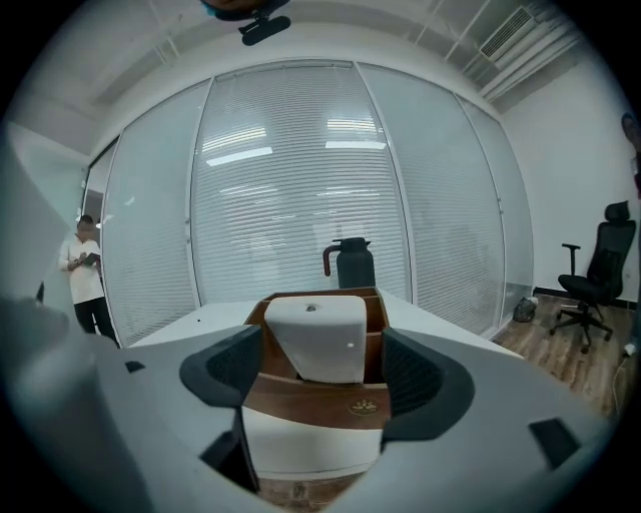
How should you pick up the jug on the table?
Grip its handle and keep it upright.
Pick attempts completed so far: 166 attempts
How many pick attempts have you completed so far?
166 attempts.
Camera distance of the surface at (219, 170)?
0.633 m
Along the optical axis, what's the offset from the dark jug at (351, 264) to the surface at (415, 292)?
0.188 m
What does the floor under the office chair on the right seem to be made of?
Wood or wood-look planks.
If I drew a straight line from the surface at (415, 292) to the surface at (406, 240), how long would it be?
0.269 m
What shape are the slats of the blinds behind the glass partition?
The slats are long, thin, horizontal strips.
